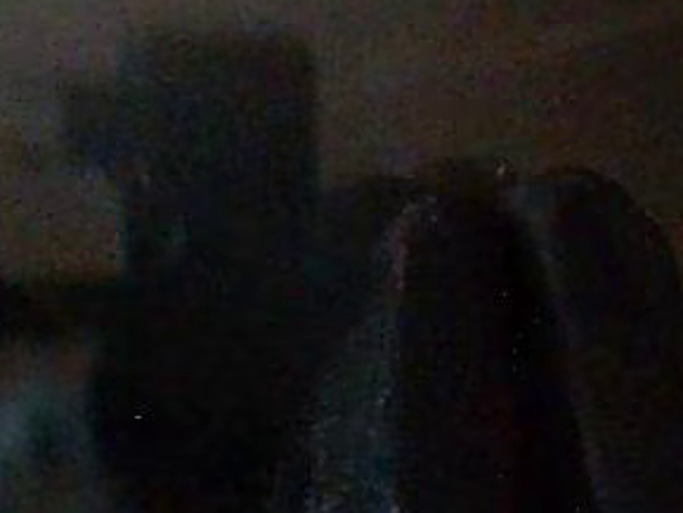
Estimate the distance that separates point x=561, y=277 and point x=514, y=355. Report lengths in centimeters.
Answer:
Straight line: 0.8 cm.
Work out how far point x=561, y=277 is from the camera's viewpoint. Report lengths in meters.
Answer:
0.073 m from the camera.
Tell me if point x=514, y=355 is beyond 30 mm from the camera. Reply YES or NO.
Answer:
YES
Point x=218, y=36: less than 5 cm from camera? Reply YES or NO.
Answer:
NO
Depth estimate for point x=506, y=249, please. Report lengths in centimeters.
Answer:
About 8.1 cm from the camera.
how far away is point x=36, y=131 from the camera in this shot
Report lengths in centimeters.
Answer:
That's 11.0 cm.
